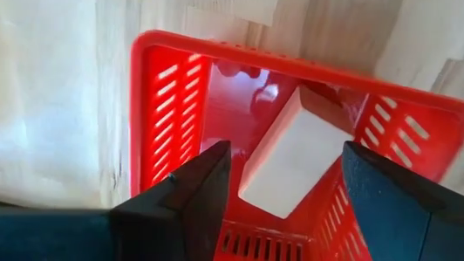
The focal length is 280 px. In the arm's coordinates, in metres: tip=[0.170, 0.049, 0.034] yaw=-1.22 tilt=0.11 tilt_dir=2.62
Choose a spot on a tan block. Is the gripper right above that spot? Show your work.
Tan block: at (295, 156)
Going straight down, the gripper lands at: (291, 130)
Gap right in the picture ~ 0.002 m
Gap up in the picture ~ -0.015 m
Picture right, in the arm's axes = (cos(yaw), sin(yaw)) = (cos(-1.22), sin(-1.22)) = (0.344, -0.939)
Picture up, in the arm's axes = (-sin(yaw), cos(yaw)) = (0.939, 0.344)
Move = gap right * picture right + gap up * picture up = 0.002 * (0.344, -0.939) + (-0.015) * (0.939, 0.344) = (-0.013, -0.007) m
New position = tip + move = (0.170, 0.049) + (-0.013, -0.007) = (0.157, 0.042) m
Length of the move = sqrt((-0.013)**2 + (-0.007)**2) = 0.015 m
Lined up (within 0.02 m)? 0.015 < 0.02, so yes
